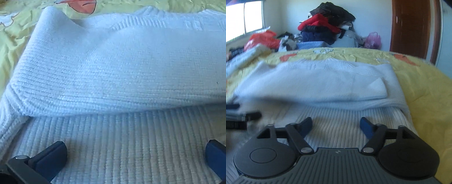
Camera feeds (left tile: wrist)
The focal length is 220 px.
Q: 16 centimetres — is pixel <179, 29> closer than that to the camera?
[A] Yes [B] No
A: B
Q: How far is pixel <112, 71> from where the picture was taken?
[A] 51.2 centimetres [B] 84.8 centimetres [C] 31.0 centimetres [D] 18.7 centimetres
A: D
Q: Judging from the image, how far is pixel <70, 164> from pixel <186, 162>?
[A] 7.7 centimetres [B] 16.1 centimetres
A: A
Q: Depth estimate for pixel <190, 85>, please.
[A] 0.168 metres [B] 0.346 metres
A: A
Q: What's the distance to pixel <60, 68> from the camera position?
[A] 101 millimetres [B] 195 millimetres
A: B
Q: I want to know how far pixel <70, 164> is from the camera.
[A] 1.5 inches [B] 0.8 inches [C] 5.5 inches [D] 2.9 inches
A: C
